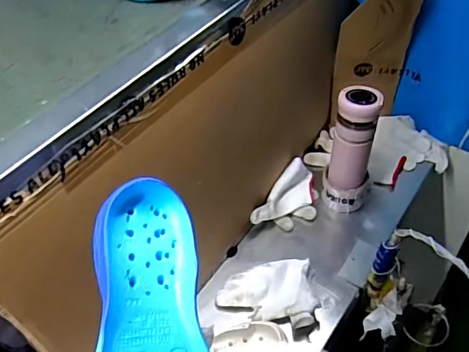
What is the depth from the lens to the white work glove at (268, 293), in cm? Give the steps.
Edges: (215, 301), (319, 301)
True size across the line of sight ~ 16.7 cm
Size in the image = 319 - 215 = 104 px
Focal length ~ 480 px
Depth = focal length * true size / size in the image = 480 * 16.7 / 104 = 77.1 cm
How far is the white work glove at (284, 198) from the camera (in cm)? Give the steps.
Edges: (302, 160), (252, 224)
True size across the line of sight ~ 14.9 cm
Size in the image = sqrt((302 - 252)**2 + (224 - 160)**2) = 81 px
Depth = focal length * true size / size in the image = 480 * 14.9 / 81 = 88.3 cm
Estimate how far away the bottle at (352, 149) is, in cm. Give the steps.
Edges: (362, 85), (338, 212)
True size across the line of sight ~ 22.4 cm
Size in the image = sqrt((362 - 338)**2 + (212 - 85)**2) = 129 px
Depth = focal length * true size / size in the image = 480 * 22.4 / 129 = 83.3 cm
